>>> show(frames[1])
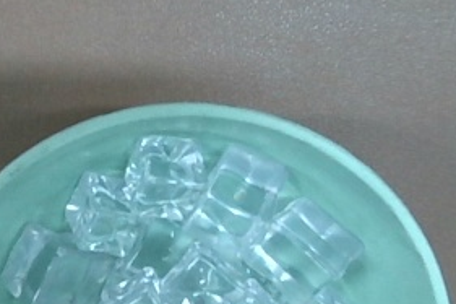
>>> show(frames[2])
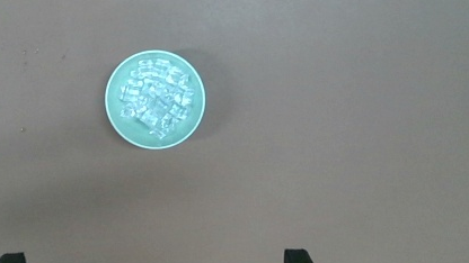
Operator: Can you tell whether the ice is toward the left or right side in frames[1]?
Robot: right
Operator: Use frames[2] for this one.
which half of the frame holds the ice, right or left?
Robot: left
